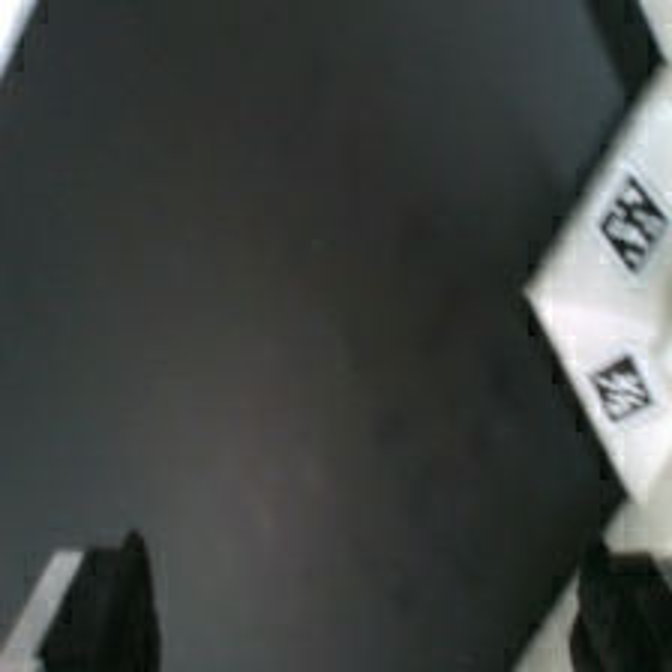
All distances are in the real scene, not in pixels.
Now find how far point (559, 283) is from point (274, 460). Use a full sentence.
The distance separating point (274, 460) and point (559, 283) is roughly 14.8cm.

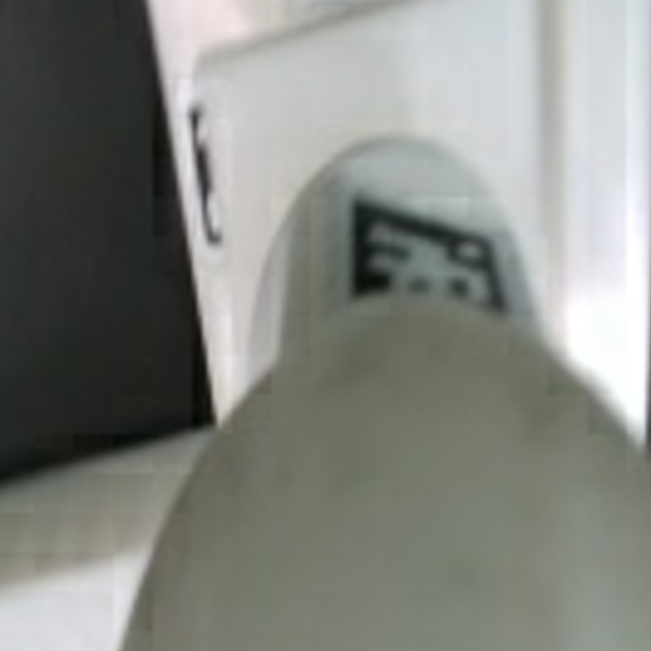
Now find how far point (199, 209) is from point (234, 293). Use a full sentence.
The distance separating point (234, 293) and point (199, 209) is roughly 5.7cm.

